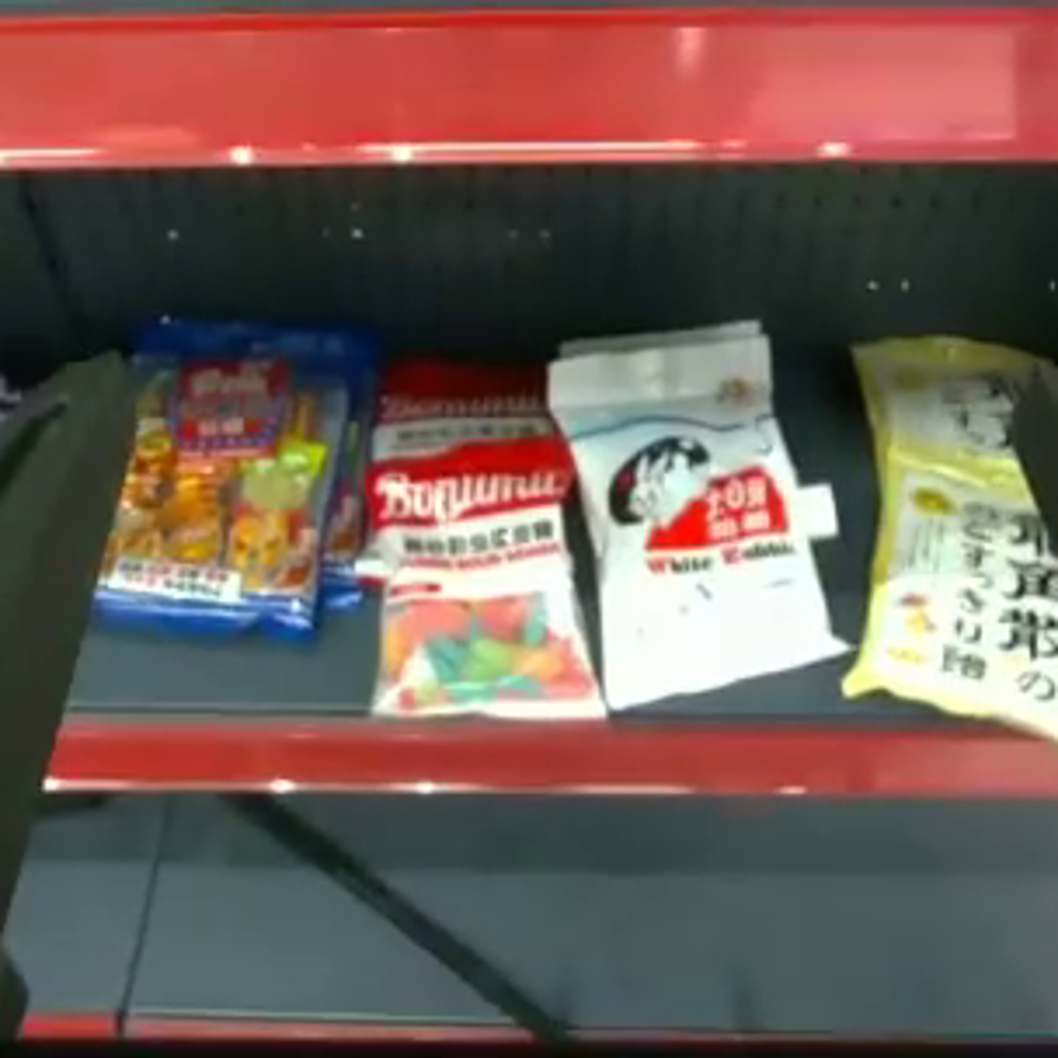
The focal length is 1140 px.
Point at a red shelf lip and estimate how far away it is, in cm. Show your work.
Pixel: (763, 81)
Edge pixels: (514, 13), (516, 159)
Size in the image = √((516 - 514)² + (159 - 13)²) = 146 px
Physical size ≈ 3.8 cm
Distance from the camera = focal length × physical size / size in the image = 1140 × 3.8 / 146 = 29.7 cm
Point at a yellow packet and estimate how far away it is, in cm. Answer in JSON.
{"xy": [972, 645], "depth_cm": 61.5}
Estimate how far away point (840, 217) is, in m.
0.720
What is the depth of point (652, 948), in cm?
91.5
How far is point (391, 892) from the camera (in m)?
0.940
